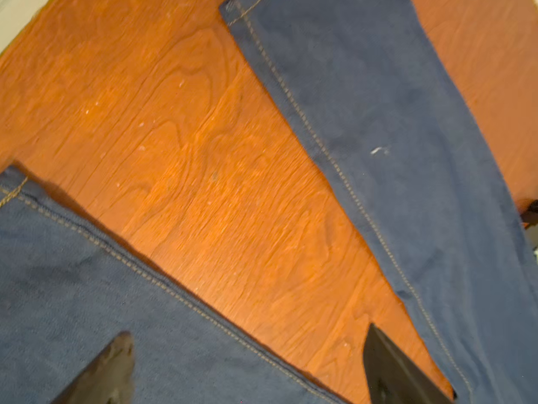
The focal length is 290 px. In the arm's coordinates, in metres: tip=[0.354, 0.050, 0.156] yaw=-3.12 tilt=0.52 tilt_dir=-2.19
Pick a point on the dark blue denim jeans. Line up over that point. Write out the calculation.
Dark blue denim jeans: pixel (10, 299)
Where the gripper would land: (188, 234)
Error right in the image ≈ -0.119 m
Error up in the image ≈ -0.030 m
Image right, in the arm's axes = (cos(yaw), sin(yaw)) = (cos(-3.12), sin(-3.12)) = (-1.000, -0.022)
Image up, in the arm's axes = (-sin(yaw), cos(yaw)) = (0.022, -1.000)
Move = error right × image right + error up × image up = -0.119 × (-1.000, -0.022) + (-0.030) × (0.022, -1.000) = (0.118, 0.033) m
Goal = tip + move = (0.354, 0.050) + (0.118, 0.033) = (0.472, 0.083) m
Distance to move = √(0.118² + 0.033²) = 0.123 m
Already lined up (within 0.02 m)? 0.123 ≥ 0.02, so no
